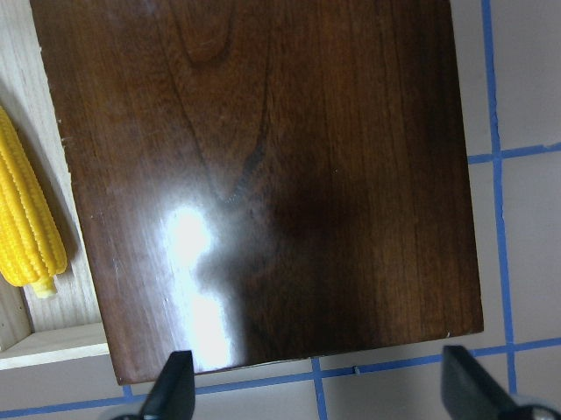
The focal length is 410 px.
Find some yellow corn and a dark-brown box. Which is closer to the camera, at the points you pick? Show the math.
Yellow corn: pixel (26, 220), depth ~ 42.3 cm
Dark-brown box: pixel (264, 175), depth ~ 26.7 cm
Depths: 26.7 < 42.3
Closer to the camera: dark-brown box
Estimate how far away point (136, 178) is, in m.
0.268
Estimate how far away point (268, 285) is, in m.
0.277
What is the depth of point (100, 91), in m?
0.260
